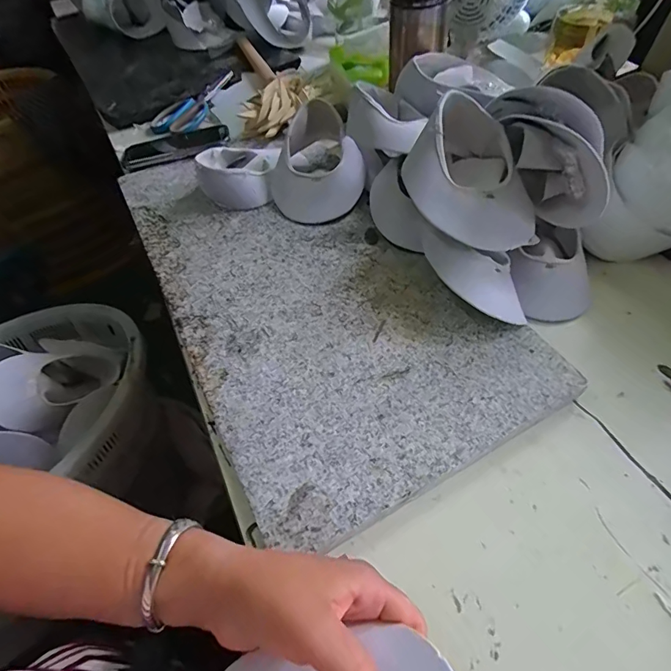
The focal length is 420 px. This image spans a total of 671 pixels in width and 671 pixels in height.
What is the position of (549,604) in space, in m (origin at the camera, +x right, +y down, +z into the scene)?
(0.149, 0.188, 0.291)

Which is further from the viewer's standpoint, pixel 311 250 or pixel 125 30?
pixel 125 30

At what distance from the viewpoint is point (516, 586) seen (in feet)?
0.98

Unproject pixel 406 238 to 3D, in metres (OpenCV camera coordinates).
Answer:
(0.079, -0.108, 0.461)

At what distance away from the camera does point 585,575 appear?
0.984 feet

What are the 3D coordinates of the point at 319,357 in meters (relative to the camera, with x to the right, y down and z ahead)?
(-0.016, 0.021, 0.401)

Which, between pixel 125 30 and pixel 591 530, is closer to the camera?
pixel 591 530

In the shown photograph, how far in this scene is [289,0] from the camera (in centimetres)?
91.3

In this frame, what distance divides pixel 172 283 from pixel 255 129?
1.050ft

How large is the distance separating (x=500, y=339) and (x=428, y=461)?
0.469ft

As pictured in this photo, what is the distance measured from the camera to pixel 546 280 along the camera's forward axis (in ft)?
1.44

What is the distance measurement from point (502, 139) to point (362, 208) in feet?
0.58

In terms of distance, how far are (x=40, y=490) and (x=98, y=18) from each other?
1.13 meters

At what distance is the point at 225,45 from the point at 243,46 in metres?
0.09

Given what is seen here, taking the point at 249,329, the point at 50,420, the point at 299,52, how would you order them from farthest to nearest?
the point at 299,52 > the point at 50,420 > the point at 249,329

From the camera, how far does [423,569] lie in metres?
0.31

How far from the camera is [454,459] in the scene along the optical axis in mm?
331

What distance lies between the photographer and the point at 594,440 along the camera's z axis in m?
0.36

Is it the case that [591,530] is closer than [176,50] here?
Yes

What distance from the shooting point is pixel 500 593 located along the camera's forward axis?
0.972 ft

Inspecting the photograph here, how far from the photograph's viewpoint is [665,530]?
0.31 metres

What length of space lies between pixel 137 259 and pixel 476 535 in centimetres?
150.2

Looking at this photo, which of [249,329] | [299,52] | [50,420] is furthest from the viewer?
[299,52]
